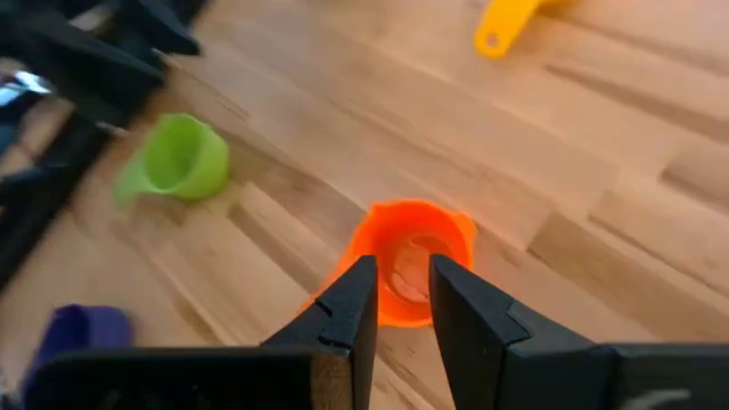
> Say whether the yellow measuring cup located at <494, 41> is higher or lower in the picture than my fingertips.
Higher
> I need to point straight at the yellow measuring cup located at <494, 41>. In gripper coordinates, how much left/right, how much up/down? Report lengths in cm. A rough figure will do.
Right 9cm / up 8cm
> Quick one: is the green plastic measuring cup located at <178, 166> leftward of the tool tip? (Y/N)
Y
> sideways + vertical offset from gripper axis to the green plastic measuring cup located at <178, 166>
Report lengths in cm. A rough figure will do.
Left 22cm / down 4cm
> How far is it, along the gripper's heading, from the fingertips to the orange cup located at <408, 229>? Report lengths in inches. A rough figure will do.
About 6in
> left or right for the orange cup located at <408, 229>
Right
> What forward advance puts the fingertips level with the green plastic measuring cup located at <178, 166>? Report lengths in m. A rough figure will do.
About 0.28m
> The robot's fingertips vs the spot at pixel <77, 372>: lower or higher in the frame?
Higher
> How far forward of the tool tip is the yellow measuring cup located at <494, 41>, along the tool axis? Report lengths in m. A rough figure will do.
About 0.23m
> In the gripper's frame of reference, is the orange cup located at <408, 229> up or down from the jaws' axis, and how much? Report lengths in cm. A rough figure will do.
Down 6cm
